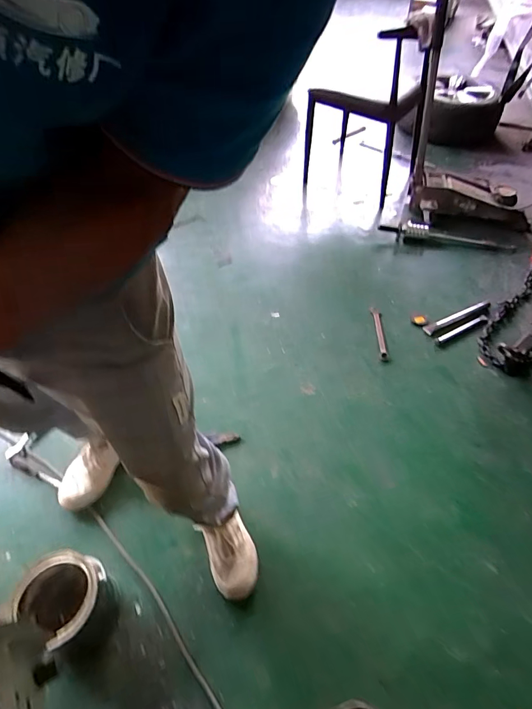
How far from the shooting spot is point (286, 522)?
1.052 m

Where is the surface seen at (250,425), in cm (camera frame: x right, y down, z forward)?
(-4.1, 21.0, 121.5)

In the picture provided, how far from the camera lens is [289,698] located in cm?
80.7

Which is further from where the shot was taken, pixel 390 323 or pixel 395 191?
pixel 395 191

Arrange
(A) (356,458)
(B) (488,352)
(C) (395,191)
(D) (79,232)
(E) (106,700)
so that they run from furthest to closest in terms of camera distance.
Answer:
(C) (395,191)
(B) (488,352)
(A) (356,458)
(E) (106,700)
(D) (79,232)

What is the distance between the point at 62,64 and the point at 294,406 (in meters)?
1.121

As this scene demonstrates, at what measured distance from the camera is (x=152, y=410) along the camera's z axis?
0.493 metres

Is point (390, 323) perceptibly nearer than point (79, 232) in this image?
No

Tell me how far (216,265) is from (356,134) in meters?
1.346

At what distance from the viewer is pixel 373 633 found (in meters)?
0.873

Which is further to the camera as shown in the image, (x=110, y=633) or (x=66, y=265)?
(x=110, y=633)

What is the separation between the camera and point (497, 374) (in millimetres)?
1305

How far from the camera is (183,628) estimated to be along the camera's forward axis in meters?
0.901

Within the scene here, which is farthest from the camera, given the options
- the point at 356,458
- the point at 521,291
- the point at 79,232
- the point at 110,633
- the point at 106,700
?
the point at 521,291

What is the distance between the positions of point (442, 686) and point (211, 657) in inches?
18.81

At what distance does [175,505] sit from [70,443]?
0.700 meters

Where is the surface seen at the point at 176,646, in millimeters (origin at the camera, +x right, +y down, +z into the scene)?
(-189, 625, 880)

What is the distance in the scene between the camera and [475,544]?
0.965 meters

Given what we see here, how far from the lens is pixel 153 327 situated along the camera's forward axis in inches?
18.46

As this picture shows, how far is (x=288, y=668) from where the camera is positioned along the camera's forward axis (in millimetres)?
843

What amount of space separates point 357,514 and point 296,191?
168.6cm

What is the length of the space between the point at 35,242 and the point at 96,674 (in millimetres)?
925

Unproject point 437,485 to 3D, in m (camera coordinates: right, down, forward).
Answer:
(0.472, 0.356, 1.073)
